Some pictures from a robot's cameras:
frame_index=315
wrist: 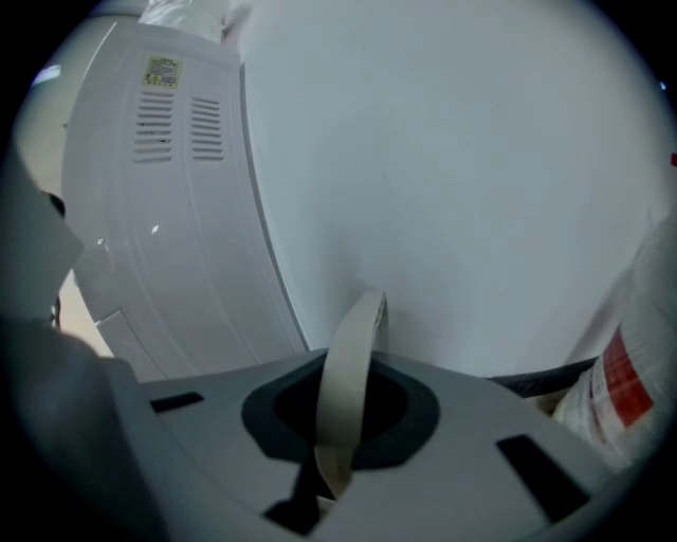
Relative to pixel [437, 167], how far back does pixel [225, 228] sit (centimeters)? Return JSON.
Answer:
{"answer_cm": 5.9}
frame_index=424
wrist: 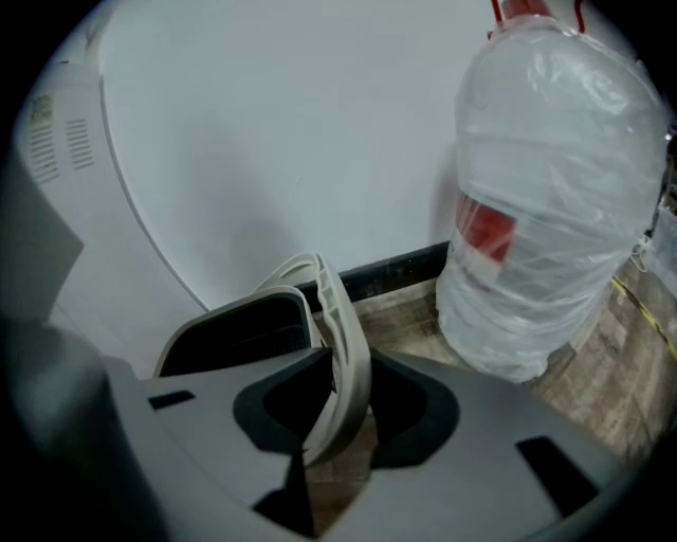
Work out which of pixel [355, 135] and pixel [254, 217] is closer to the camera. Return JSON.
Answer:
{"answer": "pixel [355, 135]"}
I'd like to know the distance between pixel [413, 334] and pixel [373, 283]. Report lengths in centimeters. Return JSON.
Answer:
{"answer_cm": 15.7}
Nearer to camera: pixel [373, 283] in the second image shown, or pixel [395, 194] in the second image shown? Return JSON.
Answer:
{"answer": "pixel [395, 194] in the second image shown"}
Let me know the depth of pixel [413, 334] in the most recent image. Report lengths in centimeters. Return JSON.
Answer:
{"answer_cm": 33.9}
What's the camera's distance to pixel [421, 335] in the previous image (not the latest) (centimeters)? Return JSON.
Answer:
{"answer_cm": 24.1}
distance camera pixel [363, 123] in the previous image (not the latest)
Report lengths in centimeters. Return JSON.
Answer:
{"answer_cm": 15.3}
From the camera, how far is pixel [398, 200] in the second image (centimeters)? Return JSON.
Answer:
{"answer_cm": 29.3}
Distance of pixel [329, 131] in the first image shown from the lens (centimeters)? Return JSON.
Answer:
{"answer_cm": 17.0}
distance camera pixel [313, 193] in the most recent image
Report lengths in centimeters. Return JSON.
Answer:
{"answer_cm": 26.3}
